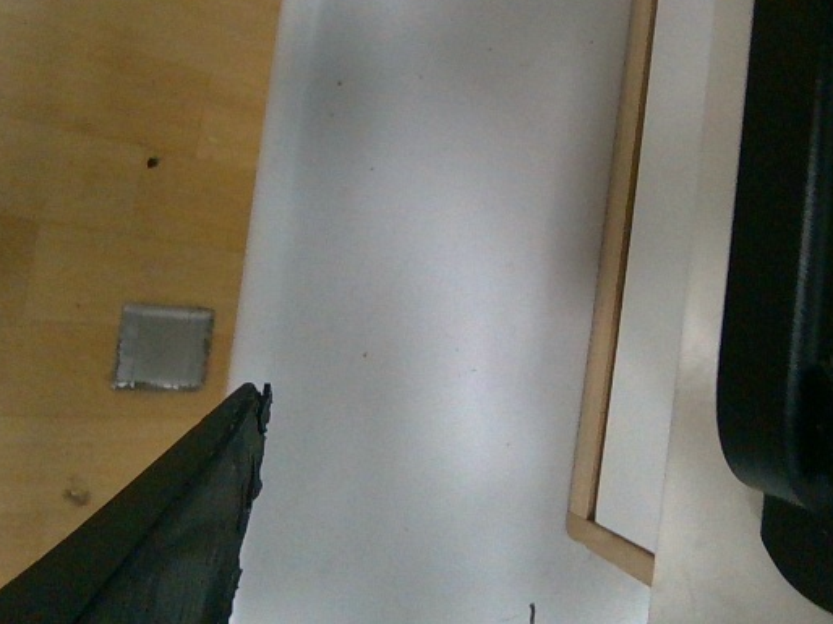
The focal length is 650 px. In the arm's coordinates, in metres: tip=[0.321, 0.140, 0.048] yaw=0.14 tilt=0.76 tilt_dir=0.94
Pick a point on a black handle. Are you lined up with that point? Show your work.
Black handle: pixel (807, 170)
Where the gripper would land, going straight down: (233, 301)
Gap right in the image ≈ 0.033 m
Gap up in the image ≈ 0.035 m
Image right, in the arm's axes = (cos(yaw), sin(yaw)) = (cos(0.14), sin(0.14)) = (0.990, 0.140)
Image up, in the arm's axes = (-sin(yaw), cos(yaw)) = (-0.140, 0.990)
Move = gap right × image right + gap up × image up = 0.033 × (0.990, 0.140) + 0.035 × (-0.140, 0.990) = (0.028, 0.039) m
Target = tip + move = (0.321, 0.140) + (0.028, 0.039) = (0.349, 0.179) m
Distance to move = √(0.028² + 0.039²) = 0.048 m
Lined up (within 0.02 m)? 0.048 ≥ 0.02, so no
